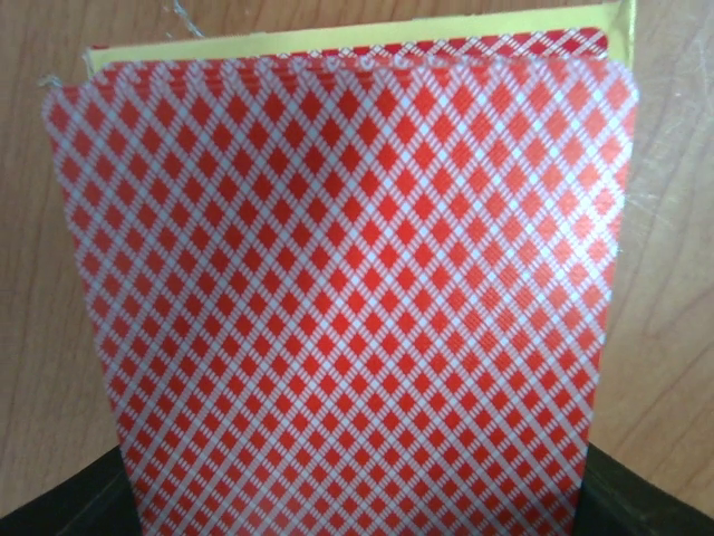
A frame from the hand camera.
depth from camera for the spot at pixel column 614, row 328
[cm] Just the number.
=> 10.5
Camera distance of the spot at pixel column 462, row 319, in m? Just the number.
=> 0.055
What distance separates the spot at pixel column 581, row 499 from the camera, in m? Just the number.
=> 0.065
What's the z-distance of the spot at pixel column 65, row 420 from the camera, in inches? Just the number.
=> 4.7
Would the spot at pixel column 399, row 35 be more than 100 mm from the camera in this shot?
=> Nope
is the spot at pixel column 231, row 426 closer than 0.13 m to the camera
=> Yep
